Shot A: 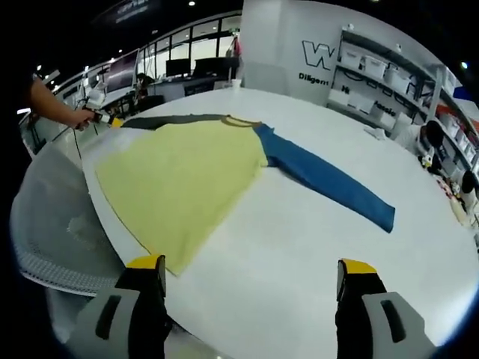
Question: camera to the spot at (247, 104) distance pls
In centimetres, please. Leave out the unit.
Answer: 67.1

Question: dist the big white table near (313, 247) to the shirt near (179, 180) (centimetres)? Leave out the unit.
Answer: 23.8

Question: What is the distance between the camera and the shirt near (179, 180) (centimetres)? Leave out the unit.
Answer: 25.8

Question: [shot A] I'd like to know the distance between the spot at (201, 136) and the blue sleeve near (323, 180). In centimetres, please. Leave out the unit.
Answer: 30.2

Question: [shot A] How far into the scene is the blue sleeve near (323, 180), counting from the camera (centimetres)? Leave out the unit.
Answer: 28.8

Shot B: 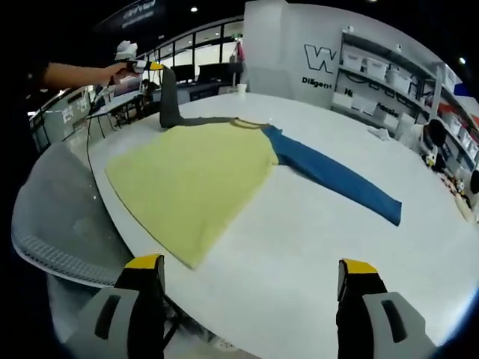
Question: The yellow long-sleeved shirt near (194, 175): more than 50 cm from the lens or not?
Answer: Nope

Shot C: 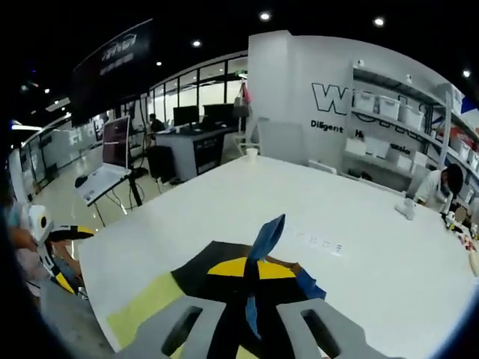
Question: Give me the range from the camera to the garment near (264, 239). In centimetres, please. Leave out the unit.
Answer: 13.2

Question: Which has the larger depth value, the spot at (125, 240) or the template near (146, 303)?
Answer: spot at (125, 240)

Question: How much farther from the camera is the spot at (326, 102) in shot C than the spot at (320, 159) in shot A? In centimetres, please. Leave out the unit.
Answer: 162.0

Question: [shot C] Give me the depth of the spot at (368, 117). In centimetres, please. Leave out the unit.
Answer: 168.9

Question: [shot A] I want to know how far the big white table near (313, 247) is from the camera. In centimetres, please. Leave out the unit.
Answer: 18.6

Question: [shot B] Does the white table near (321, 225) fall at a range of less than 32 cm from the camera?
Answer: Yep

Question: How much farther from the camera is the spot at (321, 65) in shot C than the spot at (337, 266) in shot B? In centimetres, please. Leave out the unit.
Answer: 156.6

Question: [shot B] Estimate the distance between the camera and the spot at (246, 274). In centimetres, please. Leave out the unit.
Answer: 15.3

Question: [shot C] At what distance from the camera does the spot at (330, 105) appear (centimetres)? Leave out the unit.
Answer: 195.7

